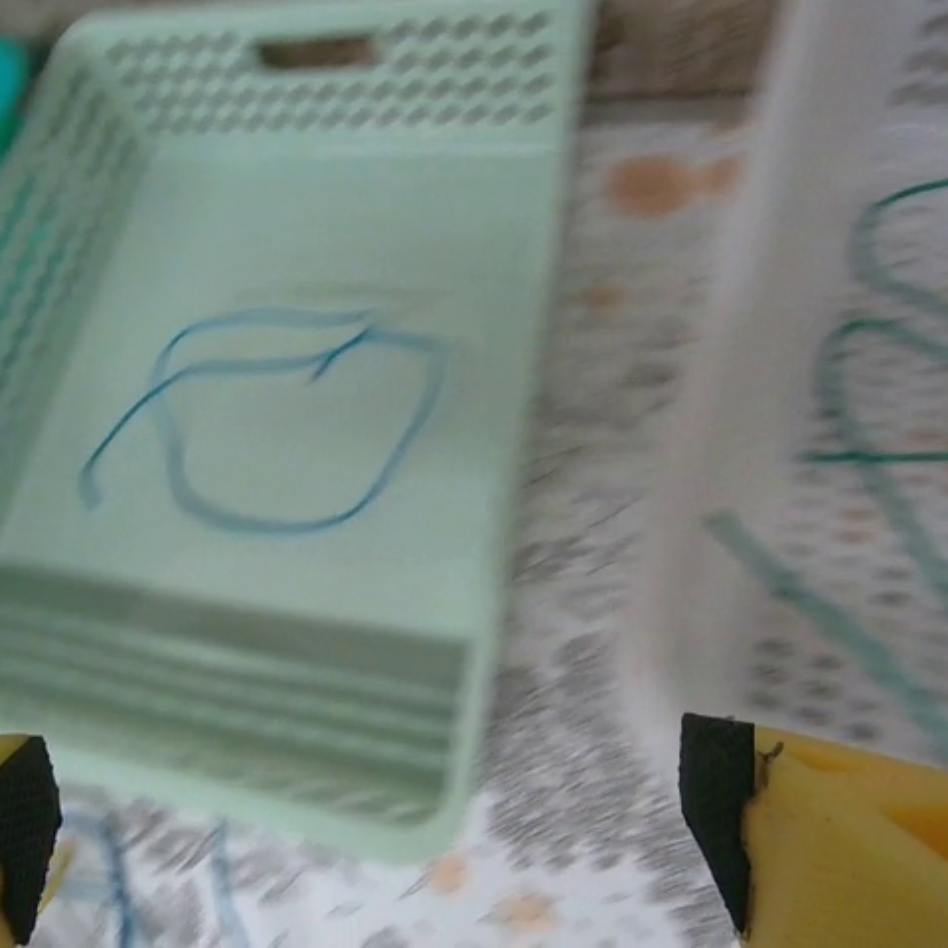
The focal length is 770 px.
Operator: If the gripper moves left in the camera's view, relative to the patterned wallpaper at x=660, y=48 is it heading away from it or toward it?
Robot: Away from it.
Operator: After a vertical cut through the gripper's center, which piece, left or right, should I keep to get rid of the patterned wallpaper at x=660, y=48?
Robot: Left.
